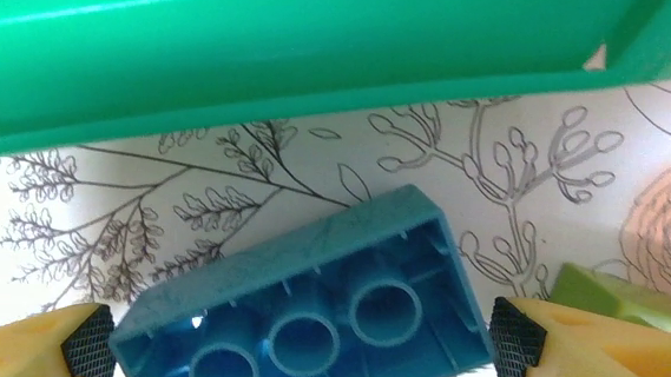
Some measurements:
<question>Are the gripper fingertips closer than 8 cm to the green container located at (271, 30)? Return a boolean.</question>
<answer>true</answer>
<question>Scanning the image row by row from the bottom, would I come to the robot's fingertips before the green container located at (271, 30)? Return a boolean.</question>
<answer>true</answer>
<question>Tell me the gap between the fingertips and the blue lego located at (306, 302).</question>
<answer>about 0.5 in</answer>
